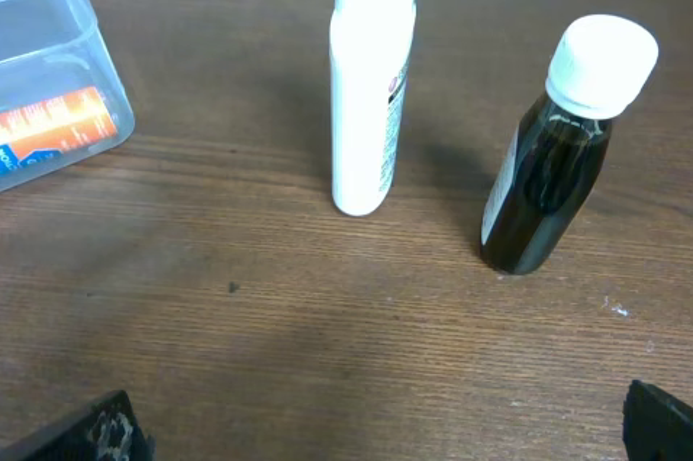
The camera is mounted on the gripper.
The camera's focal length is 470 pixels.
Query: A person stands opposite the camera, facing it. Is 'reach right from the white cap at 605,57' the right advice for getting the white bottle at 370,138?
(A) no (B) yes
Result: B
Query: Going from the top of the image toward the bottom, which do you get to later: the white cap at 605,57 or the white bottle at 370,138?
(A) the white bottle (B) the white cap
Result: A
Query: Sliding a ruler held flat across the picture from its top edge downward, which of the white cap at 605,57 or the white bottle at 370,138 does the ruler reach first?
(A) the white bottle (B) the white cap
Result: B
Query: Sliding the white cap at 605,57 straight sideways out of the frame, which way is the longer trip, right or left?
(A) left (B) right
Result: A
